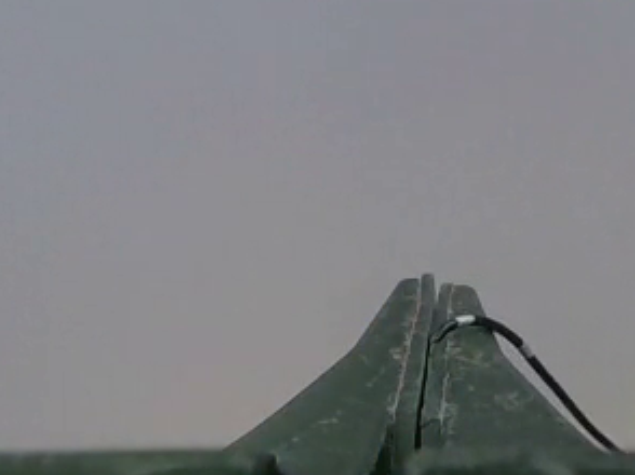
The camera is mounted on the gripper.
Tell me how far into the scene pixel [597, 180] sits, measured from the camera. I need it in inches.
~23.2 inches
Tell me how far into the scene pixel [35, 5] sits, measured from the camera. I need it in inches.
~18.8 inches
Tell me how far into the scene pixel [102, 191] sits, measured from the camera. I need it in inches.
~21.5 inches
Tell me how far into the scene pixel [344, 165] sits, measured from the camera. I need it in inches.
~21.9 inches
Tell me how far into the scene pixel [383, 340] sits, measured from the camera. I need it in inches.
~4.5 inches
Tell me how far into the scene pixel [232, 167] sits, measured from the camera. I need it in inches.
~21.6 inches
